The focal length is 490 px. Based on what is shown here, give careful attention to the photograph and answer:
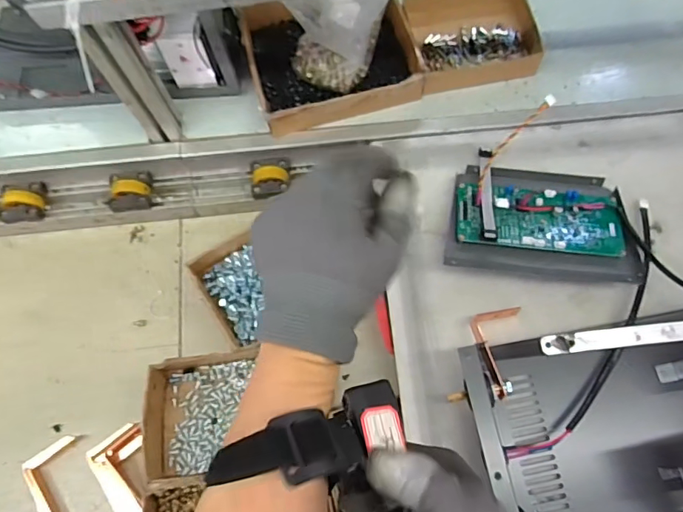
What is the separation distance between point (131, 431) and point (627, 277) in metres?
0.65

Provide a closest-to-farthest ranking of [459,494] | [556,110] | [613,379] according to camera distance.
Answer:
[459,494] < [613,379] < [556,110]

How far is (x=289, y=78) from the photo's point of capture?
69.8 cm

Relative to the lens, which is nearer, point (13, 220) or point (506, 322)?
point (506, 322)

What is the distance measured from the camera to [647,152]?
0.66m

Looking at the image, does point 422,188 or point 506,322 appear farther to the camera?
point 422,188

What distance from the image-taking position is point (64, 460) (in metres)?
0.63

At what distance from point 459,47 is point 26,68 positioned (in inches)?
24.42

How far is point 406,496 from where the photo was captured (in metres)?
0.24

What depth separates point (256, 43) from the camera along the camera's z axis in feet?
2.40

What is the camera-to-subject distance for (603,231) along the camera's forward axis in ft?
1.93

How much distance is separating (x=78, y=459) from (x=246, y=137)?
0.47m

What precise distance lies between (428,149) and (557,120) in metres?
0.19

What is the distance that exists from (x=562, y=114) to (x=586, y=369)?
0.36 meters

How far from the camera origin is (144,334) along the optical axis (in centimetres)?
68.9

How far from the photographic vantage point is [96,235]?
0.75 metres

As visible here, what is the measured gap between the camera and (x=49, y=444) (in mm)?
648

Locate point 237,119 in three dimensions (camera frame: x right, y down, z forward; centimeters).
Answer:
(-14.1, -18.6, 69.9)

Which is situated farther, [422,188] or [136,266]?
[136,266]

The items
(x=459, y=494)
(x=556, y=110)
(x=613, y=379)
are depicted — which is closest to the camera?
(x=459, y=494)

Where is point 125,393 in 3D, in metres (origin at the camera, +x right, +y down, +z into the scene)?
(-0.287, 0.185, 0.666)

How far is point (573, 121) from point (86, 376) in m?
0.76

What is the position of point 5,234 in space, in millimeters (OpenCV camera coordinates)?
(-480, -29, 740)
